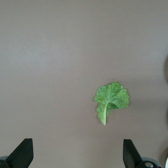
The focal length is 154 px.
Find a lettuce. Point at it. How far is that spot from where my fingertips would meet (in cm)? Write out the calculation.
Where the fingertips would meet: pixel (77, 148), depth ~ 16.4 cm
Lettuce: pixel (112, 99), depth ~ 60.0 cm
Forward = object depth - fingertip depth = 60.0 - 16.4 = 43.6 cm
Right of the fingertips ~ 10.7 cm
Down from the fingertips ~ -2.5 cm
Total distance = sqrt(forward**2 + right**2 + down**2) = sqrt(43.6**2 + 10.7**2 + (-2.5)**2) = 45.0 cm
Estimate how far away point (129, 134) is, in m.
0.643
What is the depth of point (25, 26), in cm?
58.2
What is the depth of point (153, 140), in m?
0.644
